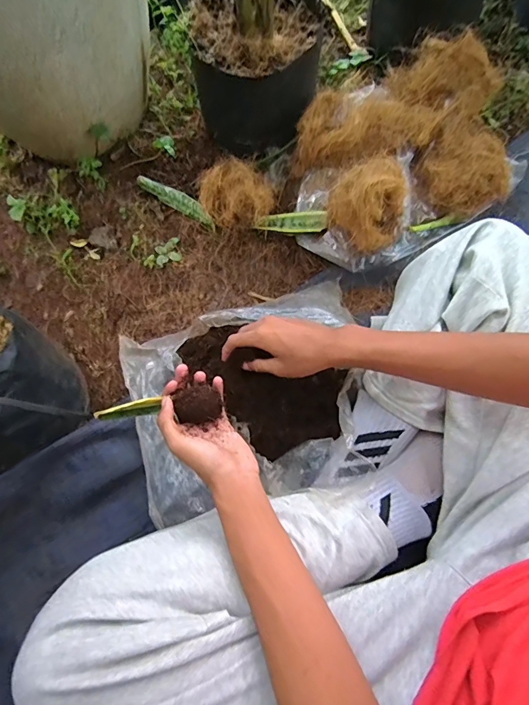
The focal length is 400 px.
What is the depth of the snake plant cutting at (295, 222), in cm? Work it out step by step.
Edge pixels: (254, 227), (327, 223)
Real span ≈ 11.9 cm
Span in pixels = sqrt((327 - 254)^2 + (227 - 223)^2) = 73 px
Distance = focal length * real span / span in pixels = 400 * 11.9 / 73 = 65.2 cm
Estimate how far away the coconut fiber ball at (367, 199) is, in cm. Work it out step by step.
Edge pixels: (371, 157), (371, 255)
Real span ≈ 14.5 cm
Span in pixels = 255 - 157 = 98 px
Distance = focal length * real span / span in pixels = 400 * 14.5 / 98 = 59.2 cm
